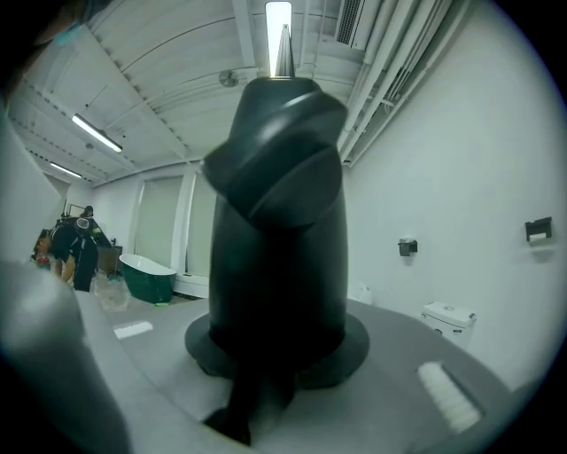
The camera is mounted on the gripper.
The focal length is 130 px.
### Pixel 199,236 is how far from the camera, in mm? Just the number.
2214

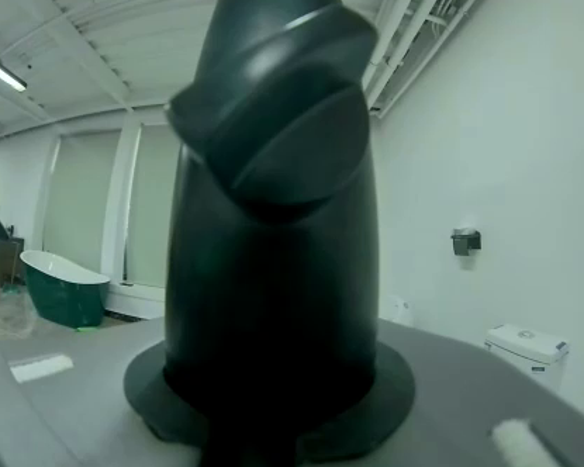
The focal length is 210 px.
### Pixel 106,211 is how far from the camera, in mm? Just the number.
1985

